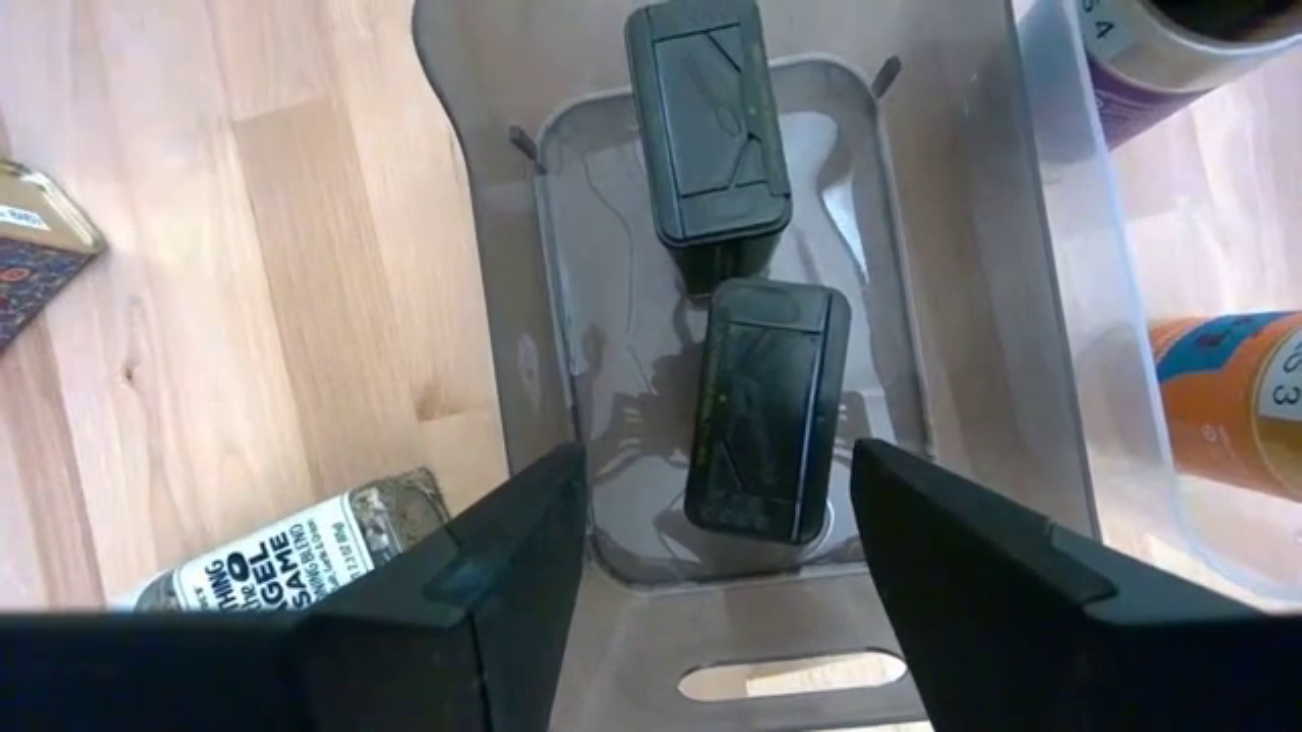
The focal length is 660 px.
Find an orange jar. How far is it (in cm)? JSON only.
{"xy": [1241, 387], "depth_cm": 15.1}
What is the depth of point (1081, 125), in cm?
14.6
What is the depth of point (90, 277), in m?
0.258
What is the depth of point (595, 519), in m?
0.235
